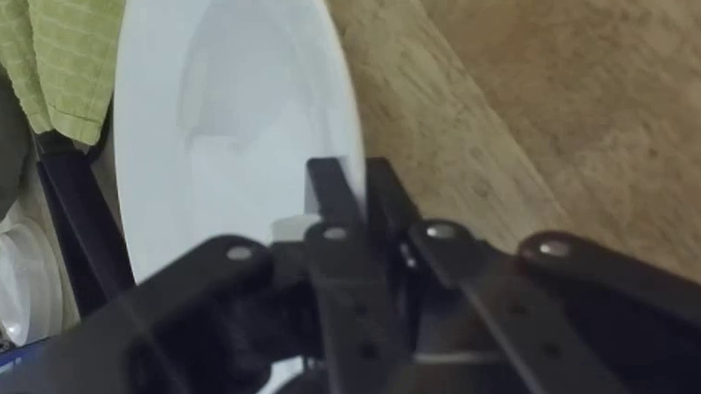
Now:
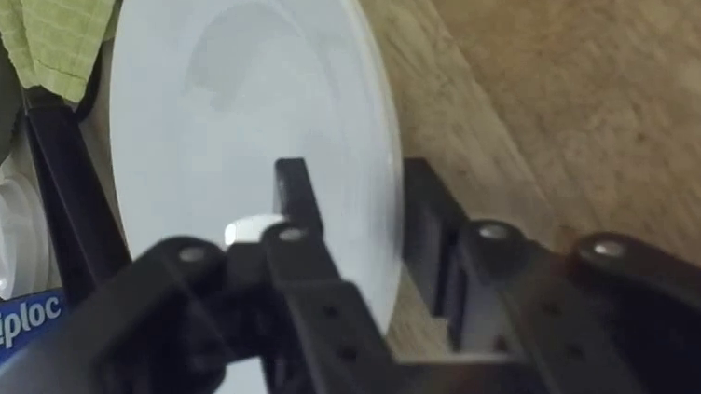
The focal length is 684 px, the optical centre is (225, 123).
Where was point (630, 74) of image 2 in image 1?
[638, 95]
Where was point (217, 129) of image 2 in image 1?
[238, 164]
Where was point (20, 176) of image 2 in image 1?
[29, 221]
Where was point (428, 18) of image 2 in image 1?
[440, 50]
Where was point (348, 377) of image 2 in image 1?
on the gripper
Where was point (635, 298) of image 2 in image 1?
on the gripper
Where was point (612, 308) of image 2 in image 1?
on the gripper
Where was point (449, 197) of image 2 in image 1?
on the gripper
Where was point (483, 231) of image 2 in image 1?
on the gripper
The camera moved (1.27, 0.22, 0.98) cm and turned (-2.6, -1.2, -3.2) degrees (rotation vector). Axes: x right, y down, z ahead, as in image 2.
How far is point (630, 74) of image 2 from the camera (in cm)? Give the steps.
Same point in image 1: (638, 95)
Lens distortion: small
With the camera's turn undone = (638, 95) rotated by (2.6, 1.2, 3.2) degrees = (661, 87)
Disparity in x = 661 - 630 = 31 px
Pixels from centre = 661 - 225 = 436 px
Depth = (focal length · move right - pixels from centre · move ahead) / disparity = (684 · 1.27 - 436 · 0.98) / 31 = (868.68 - 427.28) / 31 = 441.4 / 31 = 14.2 cm
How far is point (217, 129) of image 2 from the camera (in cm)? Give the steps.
Same point in image 1: (238, 164)
Lens distortion: small
With the camera's turn undone = (238, 164) rotated by (2.6, 1.2, 3.2) degrees = (251, 134)
Disparity in x = 251 - 217 = 34 px
Pixels from centre = 251 - 225 = 26 px
Depth = (focal length · move right - pixels from centre · move ahead) / disparity = (684 · 1.27 - 26 · 0.98) / 34 = (868.68 - 25.48) / 34 = 843.2 / 34 = 24.8 cm
